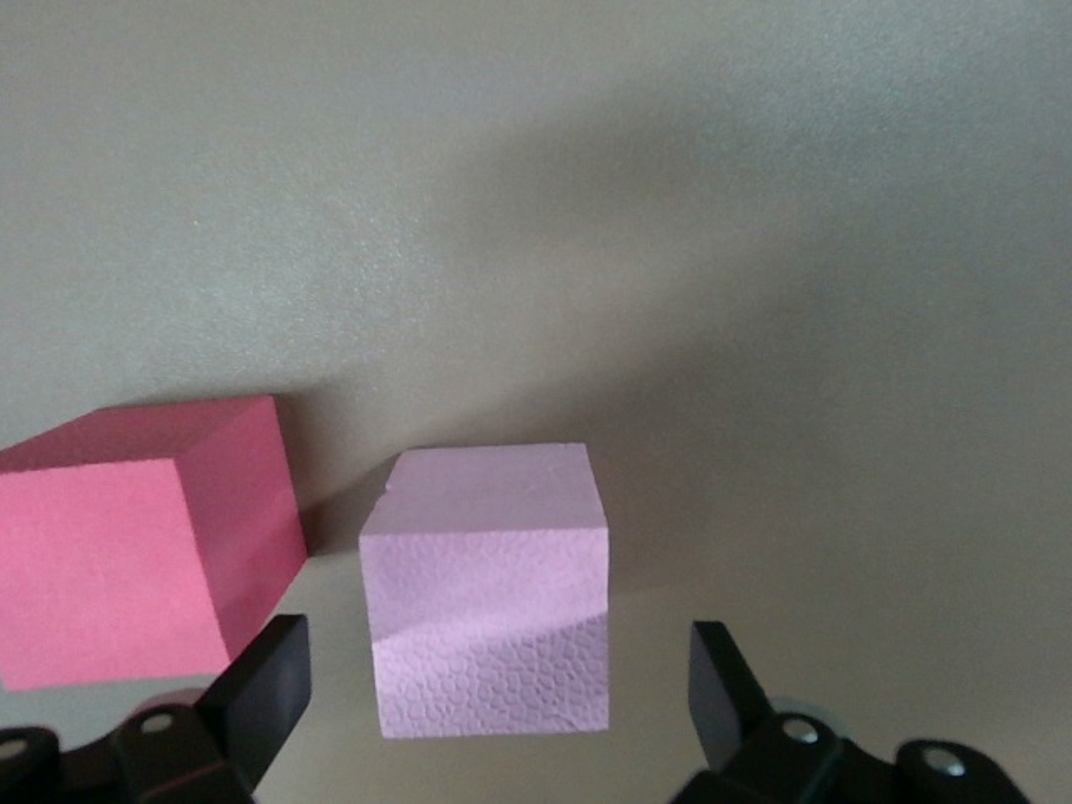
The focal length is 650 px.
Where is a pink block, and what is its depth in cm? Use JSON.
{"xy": [488, 610], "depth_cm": 16.2}
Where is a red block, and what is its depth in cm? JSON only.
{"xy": [143, 543], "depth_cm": 15.7}
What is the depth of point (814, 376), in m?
0.210
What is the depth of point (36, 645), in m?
0.164
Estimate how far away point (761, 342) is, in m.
0.207
